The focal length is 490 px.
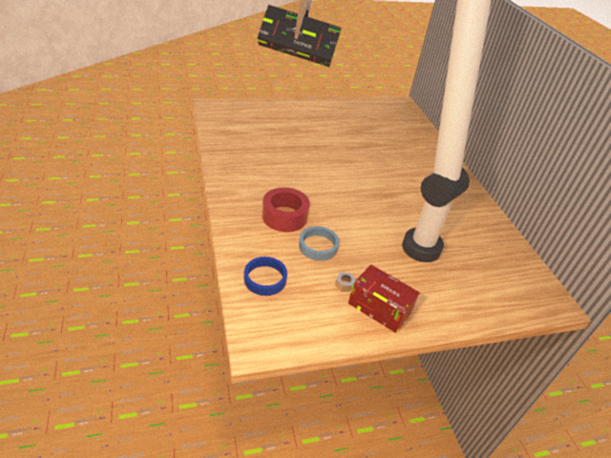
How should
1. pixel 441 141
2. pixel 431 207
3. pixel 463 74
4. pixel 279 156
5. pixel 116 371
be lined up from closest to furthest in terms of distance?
pixel 463 74, pixel 441 141, pixel 431 207, pixel 279 156, pixel 116 371

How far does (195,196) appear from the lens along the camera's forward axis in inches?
97.22

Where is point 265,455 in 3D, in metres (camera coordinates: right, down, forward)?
(-0.126, 0.723, 1.551)

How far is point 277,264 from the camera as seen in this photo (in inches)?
41.84

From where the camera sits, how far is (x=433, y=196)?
1030 millimetres

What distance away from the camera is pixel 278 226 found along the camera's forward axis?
45.67 inches

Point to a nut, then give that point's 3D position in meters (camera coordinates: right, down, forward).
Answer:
(345, 278), at (0.087, 0.108, 1.066)

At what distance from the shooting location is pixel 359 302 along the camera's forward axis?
3.284 feet

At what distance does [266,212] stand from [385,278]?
0.33 m

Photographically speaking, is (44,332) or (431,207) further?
(44,332)

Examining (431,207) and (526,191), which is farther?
(526,191)

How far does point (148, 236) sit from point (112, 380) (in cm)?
73.0

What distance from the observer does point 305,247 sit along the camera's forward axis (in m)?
1.10

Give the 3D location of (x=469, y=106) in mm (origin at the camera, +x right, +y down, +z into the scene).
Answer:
(311, -233, 924)

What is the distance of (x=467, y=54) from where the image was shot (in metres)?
0.87

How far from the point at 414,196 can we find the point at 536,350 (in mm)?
503

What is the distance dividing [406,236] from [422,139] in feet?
1.74

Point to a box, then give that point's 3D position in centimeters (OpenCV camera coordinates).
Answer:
(383, 298), at (15.3, 13.6, 95.8)

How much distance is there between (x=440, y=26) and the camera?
1.56 meters
